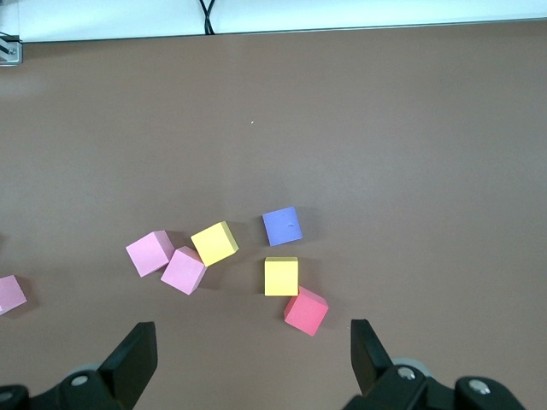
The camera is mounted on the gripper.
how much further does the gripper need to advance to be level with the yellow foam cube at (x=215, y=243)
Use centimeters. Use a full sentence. The gripper's remaining advance to be level with the yellow foam cube at (x=215, y=243) is 43.1 cm.
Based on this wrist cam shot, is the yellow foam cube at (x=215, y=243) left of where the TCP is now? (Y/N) Y
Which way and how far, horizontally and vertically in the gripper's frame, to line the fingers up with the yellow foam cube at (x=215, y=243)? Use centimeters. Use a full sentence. To center the yellow foam cube at (x=215, y=243) on the tool axis, the gripper moves 9.3 cm left and 5.8 cm down.
